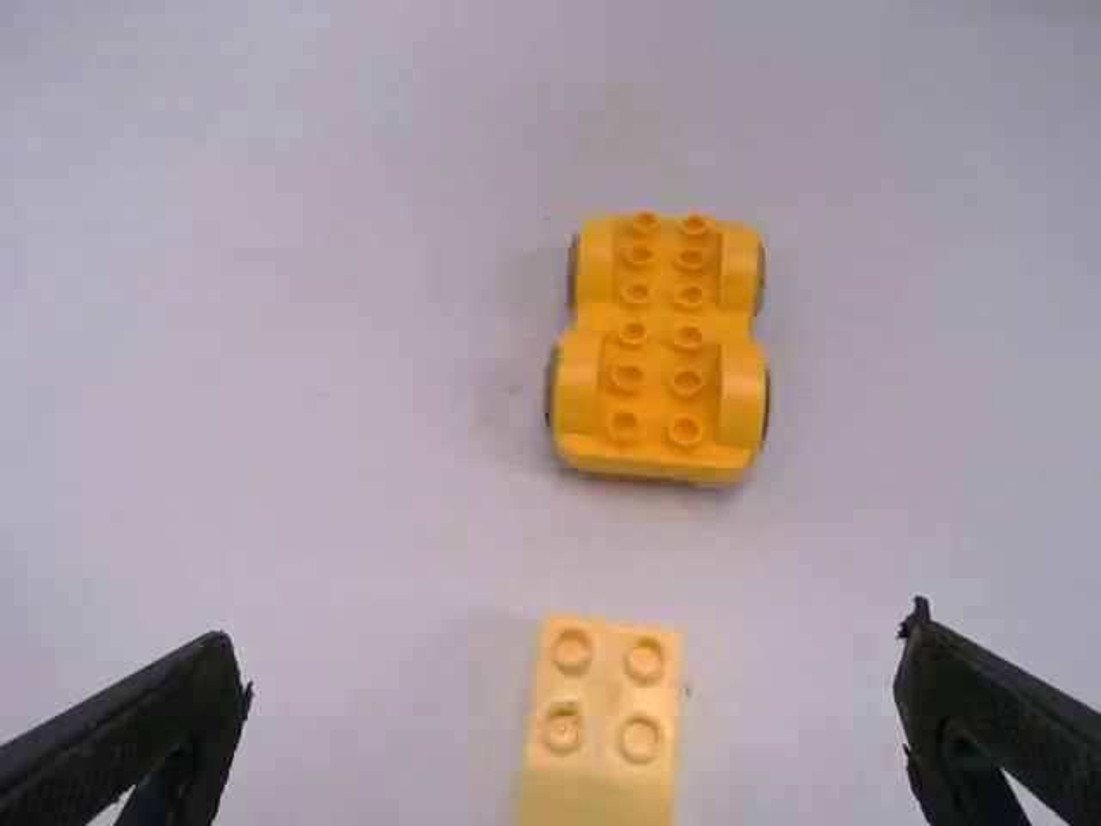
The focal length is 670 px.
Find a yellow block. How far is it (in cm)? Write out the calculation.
Position in the image: (606, 696)
Endpoints: (530, 719), (676, 729)
Apparent size = sqrt((676 - 530)^2 + (729 - 719)^2) = 146 px
Real size ≈ 3.1 cm
Distance = focal length * real size / apparent size = 670 * 3.1 / 146 = 14.2 cm
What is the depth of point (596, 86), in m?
0.309
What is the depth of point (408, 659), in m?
0.170
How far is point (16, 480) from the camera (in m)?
0.205
